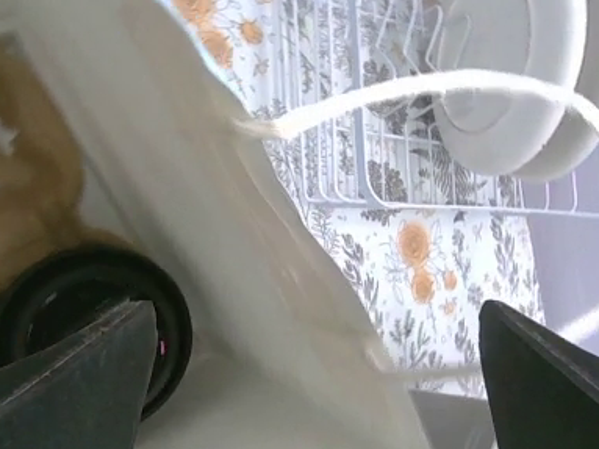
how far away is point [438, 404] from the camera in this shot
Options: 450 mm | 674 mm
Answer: 450 mm
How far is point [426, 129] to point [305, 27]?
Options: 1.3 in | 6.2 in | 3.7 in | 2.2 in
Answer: 6.2 in
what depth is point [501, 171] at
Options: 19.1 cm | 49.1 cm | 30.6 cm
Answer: 49.1 cm
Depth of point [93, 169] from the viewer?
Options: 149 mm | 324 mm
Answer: 324 mm
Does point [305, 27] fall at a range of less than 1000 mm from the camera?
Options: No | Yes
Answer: Yes
